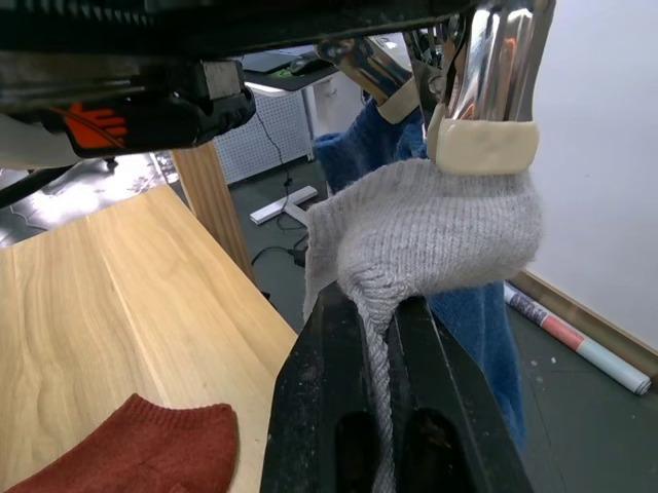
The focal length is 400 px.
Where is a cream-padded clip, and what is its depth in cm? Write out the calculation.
Location: (463, 146)
Opposite edges: (427, 136), (534, 155)
Apparent span = sqrt((534 - 427)**2 + (155 - 136)**2) = 109 px
Physical span ~ 2.1 cm
Depth = focal length * physical span / apparent span = 400 * 2.1 / 109 = 7.7 cm
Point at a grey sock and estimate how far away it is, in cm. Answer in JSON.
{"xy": [412, 230], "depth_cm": 7.8}
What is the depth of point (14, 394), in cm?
29.4
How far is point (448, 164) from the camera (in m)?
0.079
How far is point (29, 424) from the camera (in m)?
0.274
